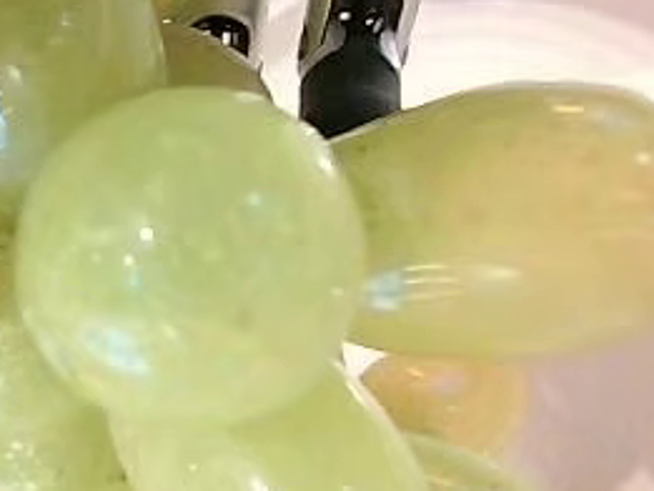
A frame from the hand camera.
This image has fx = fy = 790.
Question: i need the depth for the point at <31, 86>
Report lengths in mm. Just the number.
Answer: 71

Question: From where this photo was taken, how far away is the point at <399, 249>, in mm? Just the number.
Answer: 86

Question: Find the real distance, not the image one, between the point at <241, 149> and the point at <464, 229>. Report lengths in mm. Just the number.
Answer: 27

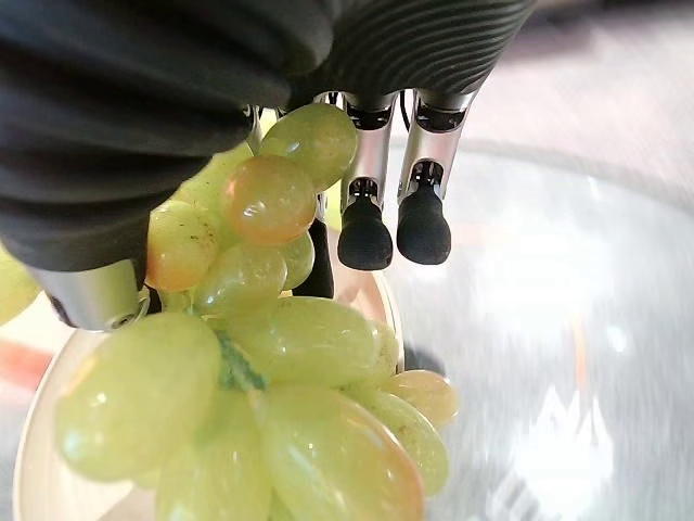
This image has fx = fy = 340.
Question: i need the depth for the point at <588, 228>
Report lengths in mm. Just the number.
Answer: 165

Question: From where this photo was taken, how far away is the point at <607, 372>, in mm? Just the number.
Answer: 135

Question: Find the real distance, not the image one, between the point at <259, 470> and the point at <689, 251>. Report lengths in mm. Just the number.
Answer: 193

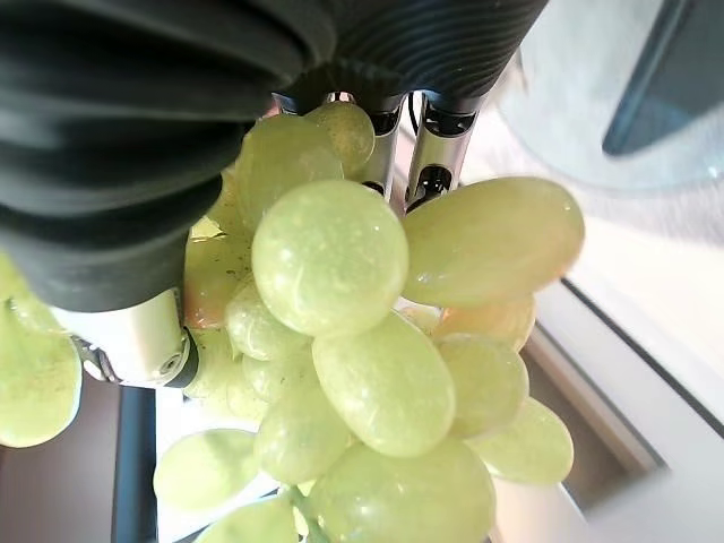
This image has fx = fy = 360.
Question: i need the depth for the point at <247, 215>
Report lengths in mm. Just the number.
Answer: 78

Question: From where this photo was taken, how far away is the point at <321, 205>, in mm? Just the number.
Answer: 61

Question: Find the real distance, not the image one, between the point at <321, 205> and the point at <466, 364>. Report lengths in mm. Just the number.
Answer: 44

